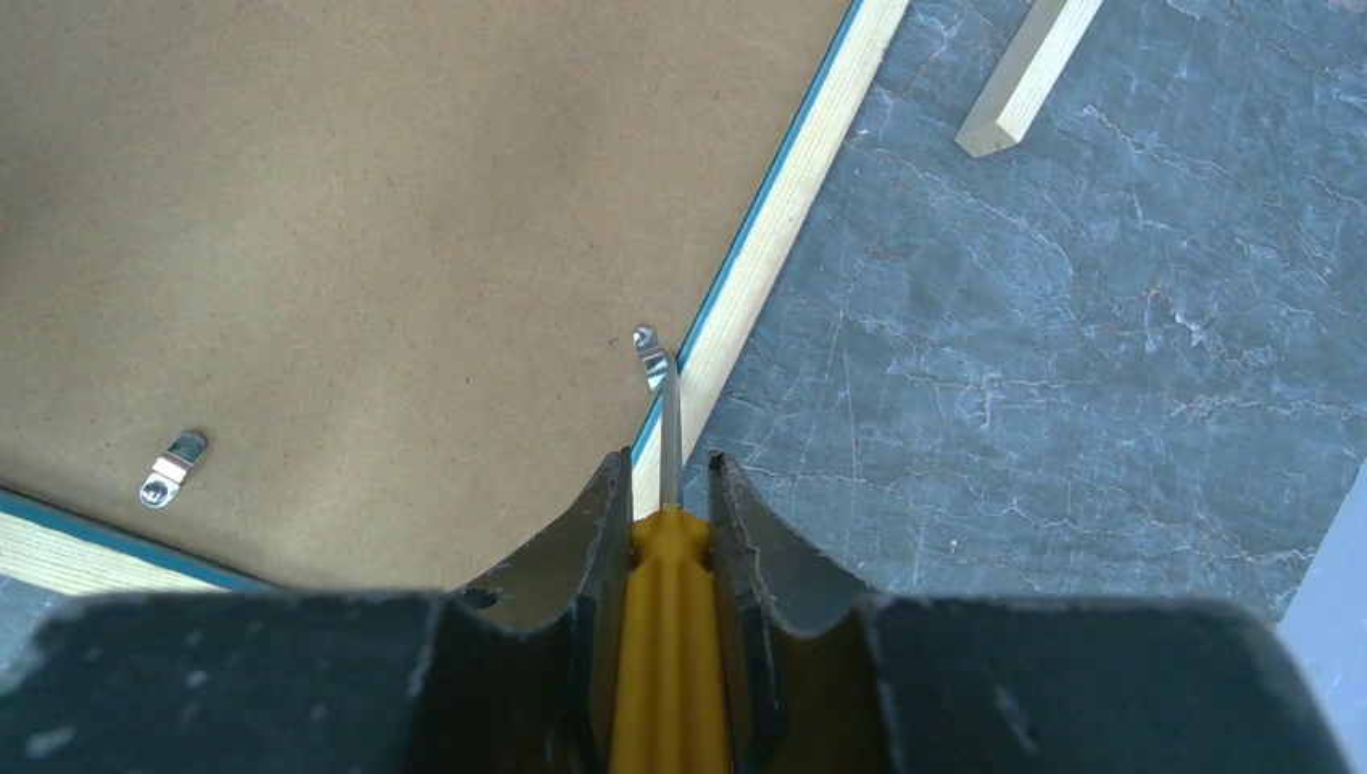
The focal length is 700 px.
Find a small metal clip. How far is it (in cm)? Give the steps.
Pixel: (173, 466)
Opposite edges: (147, 505), (195, 432)
Size in pixels = sqrt((195 - 147)**2 + (505 - 432)**2) = 87 px
Real size ~ 2.3 cm
Distance = focal length * real size / size in pixels = 700 * 2.3 / 87 = 18.5 cm
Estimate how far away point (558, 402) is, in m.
0.22
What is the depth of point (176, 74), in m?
0.18
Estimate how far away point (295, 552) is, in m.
0.20
